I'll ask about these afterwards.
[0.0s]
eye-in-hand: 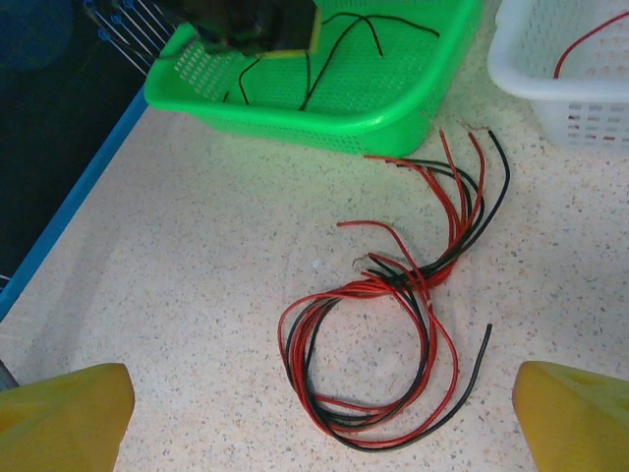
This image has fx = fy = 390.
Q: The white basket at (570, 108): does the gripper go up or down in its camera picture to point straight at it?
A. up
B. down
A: A
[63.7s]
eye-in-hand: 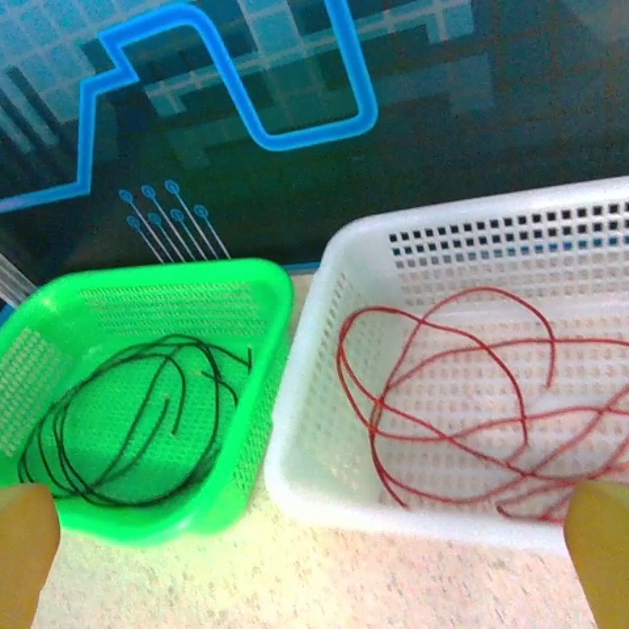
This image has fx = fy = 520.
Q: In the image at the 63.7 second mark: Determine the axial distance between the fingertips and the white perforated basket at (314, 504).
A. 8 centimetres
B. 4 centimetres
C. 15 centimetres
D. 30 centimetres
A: C
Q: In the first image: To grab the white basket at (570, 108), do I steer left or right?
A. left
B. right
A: B
